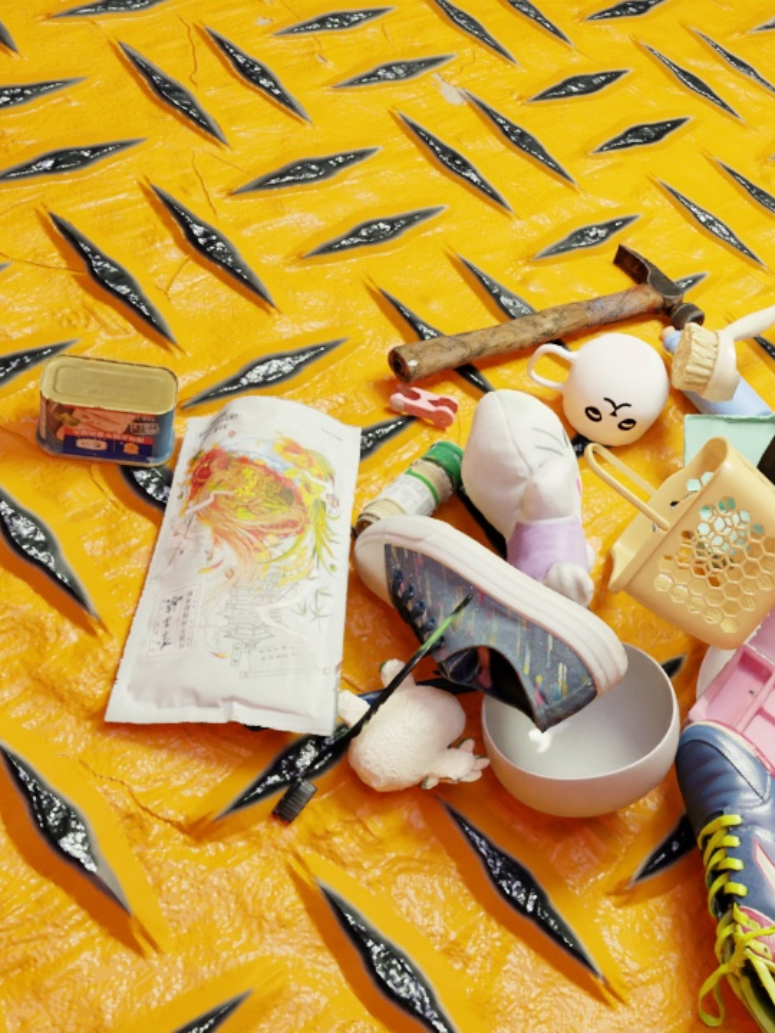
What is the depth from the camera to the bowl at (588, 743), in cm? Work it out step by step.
Opposite edges: (494, 774), (677, 703)
Actual size parallel to the image plane ≈ 13.3 cm
Size in the image = √((677 - 494)² + (774 - 703)²) = 196 px
Focal length ≈ 1320 px
Distance from the camera = focal length × actual size / size in the image = 1320 × 13.3 / 196 = 89.6 cm
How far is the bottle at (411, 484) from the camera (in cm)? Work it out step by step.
Opposite edges: (357, 532), (457, 445)
Actual size parallel to the image plane ≈ 10.2 cm
Size in the image = √((457 - 357)² + (532 - 445)²) = 133 px
Distance from the camera = focal length × actual size / size in the image = 1320 × 10.2 / 133 = 101.2 cm
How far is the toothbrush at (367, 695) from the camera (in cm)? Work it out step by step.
Opposite edges: (245, 727), (470, 687)
Actual size parallel to the image plane ≈ 15.7 cm
Size in the image = √((470 - 245)² + (727 - 687)²) = 229 px
Distance from the camera = focal length × actual size / size in the image = 1320 × 15.7 / 229 = 90.5 cm
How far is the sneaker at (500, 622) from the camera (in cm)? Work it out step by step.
Opposite edges: (356, 539), (606, 691)
Actual size parallel to the image plane ≈ 19.7 cm
Size in the image = √((606 - 356)² + (691 - 539)²) = 293 px
Distance from the camera = focal length × actual size / size in the image = 1320 × 19.7 / 293 = 88.8 cm
